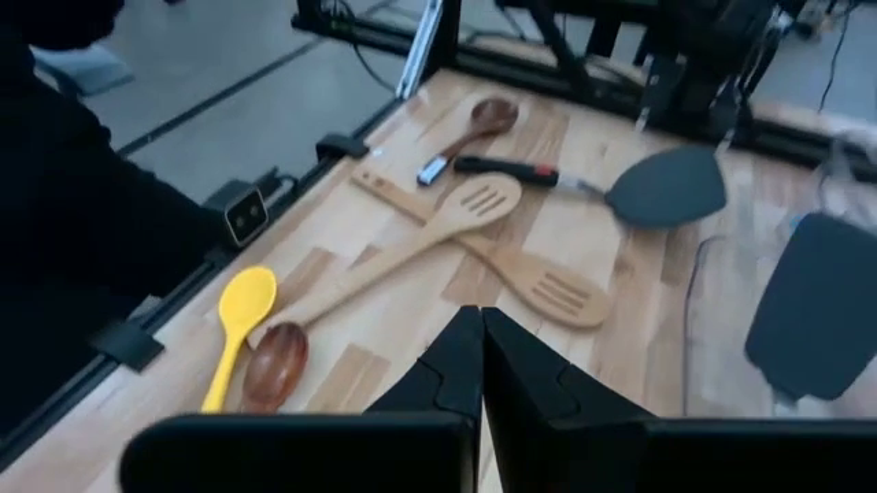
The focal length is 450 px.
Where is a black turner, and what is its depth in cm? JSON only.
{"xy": [665, 193], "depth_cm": 45.6}
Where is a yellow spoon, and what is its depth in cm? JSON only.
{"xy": [251, 289], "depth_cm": 37.1}
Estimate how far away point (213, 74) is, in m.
2.323
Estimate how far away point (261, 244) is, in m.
0.422
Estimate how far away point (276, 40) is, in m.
2.651
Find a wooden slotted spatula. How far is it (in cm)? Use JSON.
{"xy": [483, 200], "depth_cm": 46.2}
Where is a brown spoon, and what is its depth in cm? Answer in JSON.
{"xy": [491, 118], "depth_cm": 57.4}
